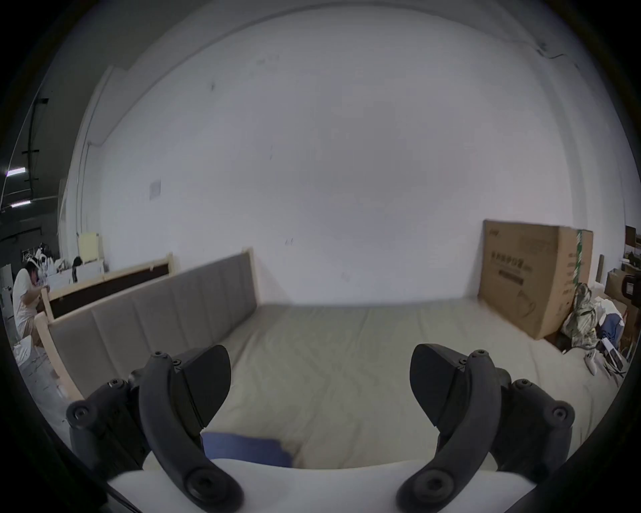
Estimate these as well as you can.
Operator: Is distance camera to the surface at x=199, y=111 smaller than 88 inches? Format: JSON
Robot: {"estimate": true}
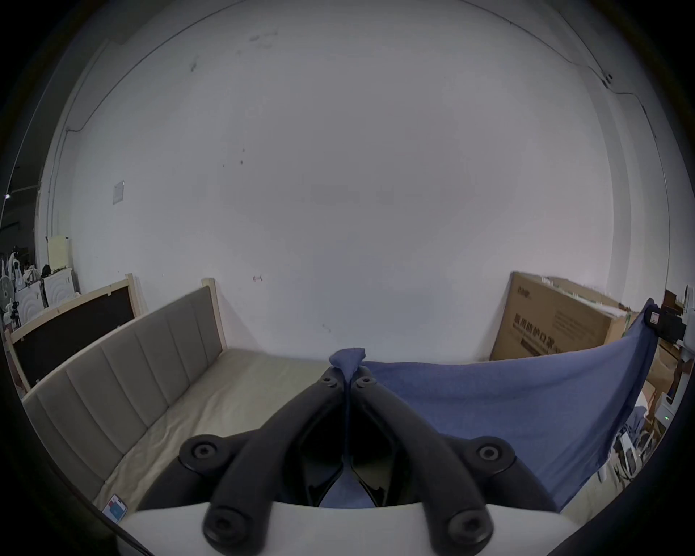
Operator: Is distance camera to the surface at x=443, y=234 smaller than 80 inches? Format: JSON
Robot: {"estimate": true}
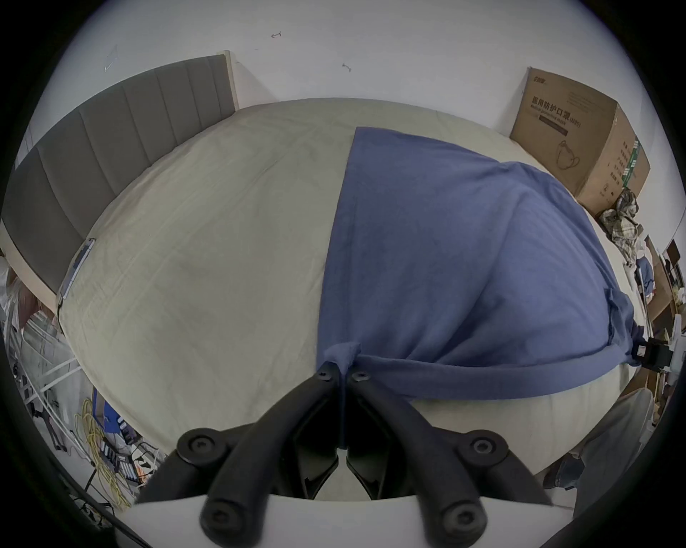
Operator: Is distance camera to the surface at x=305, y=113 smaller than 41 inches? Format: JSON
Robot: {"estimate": true}
